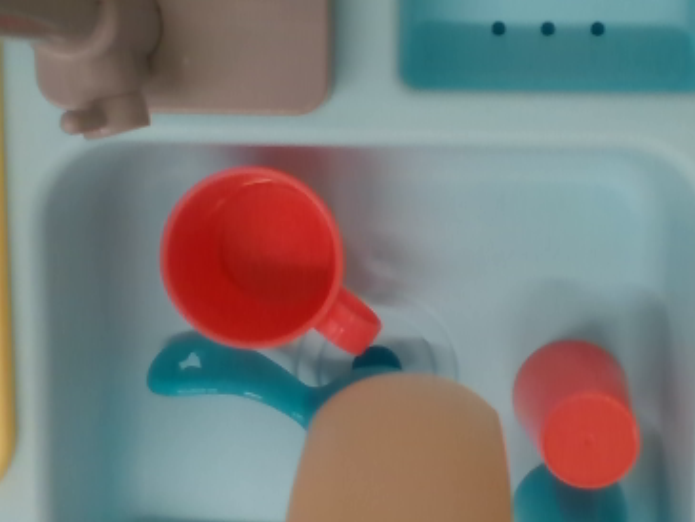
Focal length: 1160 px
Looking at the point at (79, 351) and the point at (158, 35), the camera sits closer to the point at (158, 35).
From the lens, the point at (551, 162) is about 398 millimeters away.
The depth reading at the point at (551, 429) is 358 millimeters.
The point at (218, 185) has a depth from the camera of 374 millimeters.
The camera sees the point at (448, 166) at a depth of 401 millimeters.
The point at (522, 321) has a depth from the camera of 408 millimeters.
